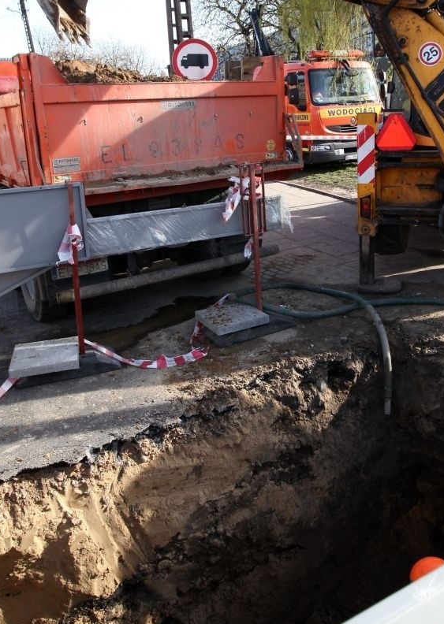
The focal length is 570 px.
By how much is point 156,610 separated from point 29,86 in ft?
13.1

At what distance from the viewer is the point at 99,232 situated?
4.56m

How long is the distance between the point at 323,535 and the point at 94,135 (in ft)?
12.5

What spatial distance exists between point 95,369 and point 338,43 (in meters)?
17.7

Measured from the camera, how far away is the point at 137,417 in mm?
3831

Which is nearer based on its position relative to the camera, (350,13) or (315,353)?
(315,353)

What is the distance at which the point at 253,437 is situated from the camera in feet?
13.0

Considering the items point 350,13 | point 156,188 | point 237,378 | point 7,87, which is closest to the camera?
point 237,378

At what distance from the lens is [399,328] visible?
4728 mm

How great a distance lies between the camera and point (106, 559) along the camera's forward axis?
342 centimetres

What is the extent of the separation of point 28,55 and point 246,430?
3.45 metres

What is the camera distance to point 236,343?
474cm

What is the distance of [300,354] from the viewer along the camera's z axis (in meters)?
4.46

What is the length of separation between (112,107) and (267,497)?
3533mm

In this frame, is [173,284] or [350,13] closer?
[173,284]

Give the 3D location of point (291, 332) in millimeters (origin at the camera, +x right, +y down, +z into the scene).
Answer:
(596, 175, 4853)

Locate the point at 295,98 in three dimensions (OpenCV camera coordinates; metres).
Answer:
(1.80, -5.27, 13.54)

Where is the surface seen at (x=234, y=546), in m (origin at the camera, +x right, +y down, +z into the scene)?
(0.09, 1.55, 3.90)

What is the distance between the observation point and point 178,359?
4.56 m

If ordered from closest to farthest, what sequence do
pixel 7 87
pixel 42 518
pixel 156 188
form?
pixel 42 518 < pixel 156 188 < pixel 7 87

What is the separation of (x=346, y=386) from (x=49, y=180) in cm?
303

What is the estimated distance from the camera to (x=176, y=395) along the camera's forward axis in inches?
160

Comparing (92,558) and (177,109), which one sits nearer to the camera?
(92,558)
